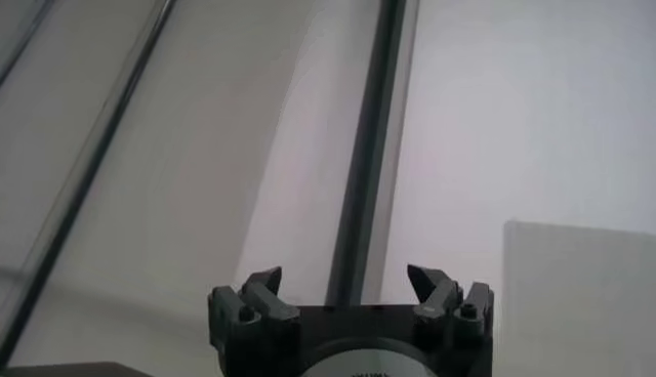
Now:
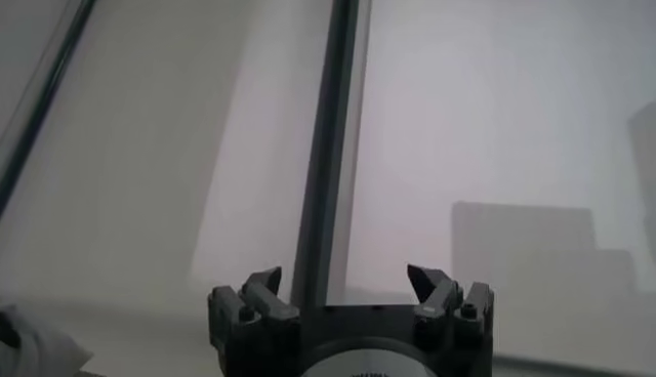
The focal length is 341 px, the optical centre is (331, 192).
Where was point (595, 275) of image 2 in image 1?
out of view
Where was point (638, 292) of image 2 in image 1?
out of view
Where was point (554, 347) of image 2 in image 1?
out of view
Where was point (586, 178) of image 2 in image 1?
out of view
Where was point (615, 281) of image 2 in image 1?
out of view
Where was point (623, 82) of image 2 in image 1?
out of view
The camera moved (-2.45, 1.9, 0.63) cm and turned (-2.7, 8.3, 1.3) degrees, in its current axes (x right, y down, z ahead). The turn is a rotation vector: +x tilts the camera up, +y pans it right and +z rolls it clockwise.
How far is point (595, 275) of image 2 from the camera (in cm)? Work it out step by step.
In image 1: out of view, so can't triangulate
Depth by eye ~ 77.3 cm
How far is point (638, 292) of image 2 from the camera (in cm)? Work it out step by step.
In image 1: out of view, so can't triangulate
Depth by eye ~ 74.4 cm
